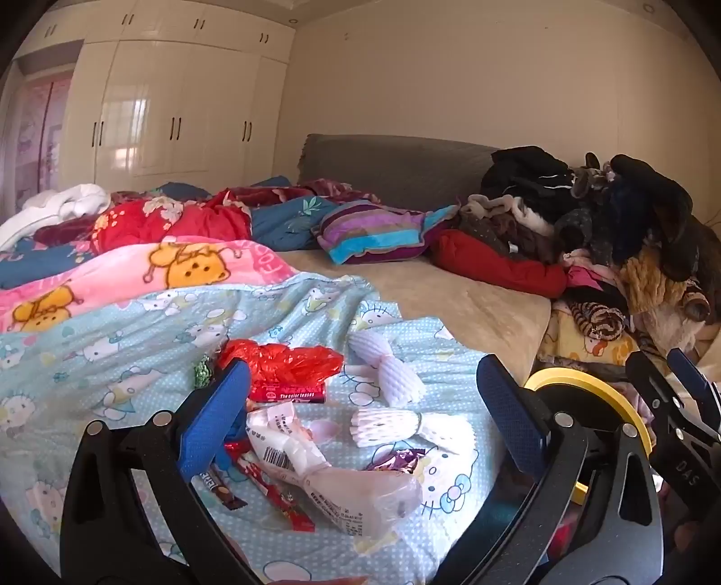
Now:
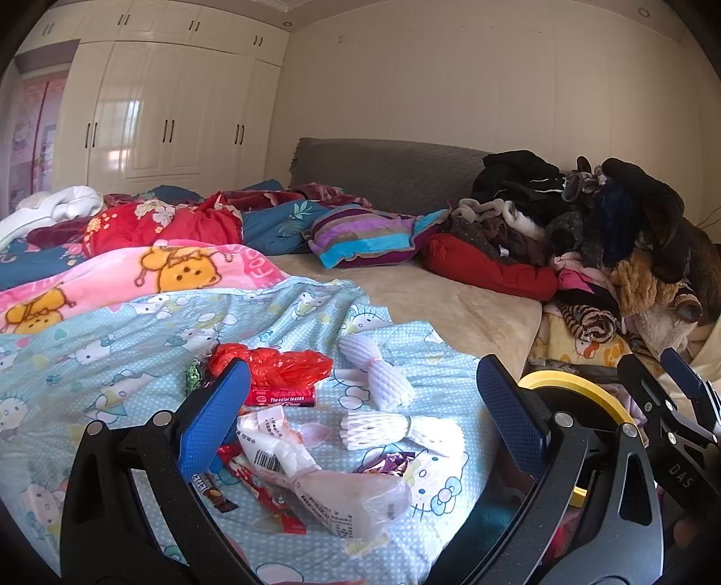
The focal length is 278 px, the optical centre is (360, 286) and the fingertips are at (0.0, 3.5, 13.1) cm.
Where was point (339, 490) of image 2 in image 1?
[349, 487]
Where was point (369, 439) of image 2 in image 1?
[380, 436]
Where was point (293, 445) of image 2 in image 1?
[303, 442]
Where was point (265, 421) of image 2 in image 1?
[275, 417]
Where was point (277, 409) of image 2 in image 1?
[287, 405]
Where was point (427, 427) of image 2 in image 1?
[438, 424]
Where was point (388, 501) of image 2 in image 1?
[399, 499]
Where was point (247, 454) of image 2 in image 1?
[256, 451]
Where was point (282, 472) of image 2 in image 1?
[292, 469]
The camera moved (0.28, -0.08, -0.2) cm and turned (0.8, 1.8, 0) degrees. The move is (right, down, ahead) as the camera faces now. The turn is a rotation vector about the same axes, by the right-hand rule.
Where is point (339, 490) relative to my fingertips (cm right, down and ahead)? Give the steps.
Same point in image 1: (349, 487)
Lens distortion: too large to triangulate
Depth by eye ≈ 15.5 cm
Right of the camera ≈ -1.4 cm
Down from the camera ≈ 14.2 cm
Offset = (right, down, depth) - fingertips = (-1.4, 14.2, 15.5) - (0.0, 3.5, 13.1) = (-1.4, 10.7, 2.4) cm
If I closed now, would that point be between the fingertips? no
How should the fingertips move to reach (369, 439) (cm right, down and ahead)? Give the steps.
Same point in image 1: (380, 436)
Lens distortion: too large to triangulate
Depth by eye ≈ 25.0 cm
Right of the camera ≈ 1.0 cm
Down from the camera ≈ 15.4 cm
Offset = (right, down, depth) - fingertips = (1.0, 15.4, 25.0) - (0.0, 3.5, 13.1) = (1.0, 11.9, 11.9) cm
If I closed now, would that point be between the fingertips? no
